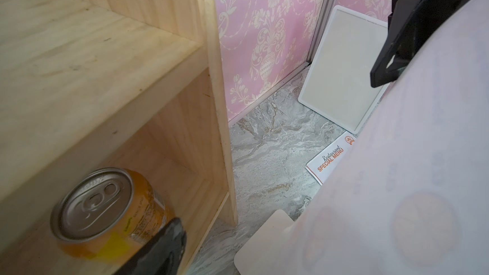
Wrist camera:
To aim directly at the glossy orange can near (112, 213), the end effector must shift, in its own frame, down.
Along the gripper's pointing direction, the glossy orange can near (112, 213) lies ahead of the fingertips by 3.5 centimetres.
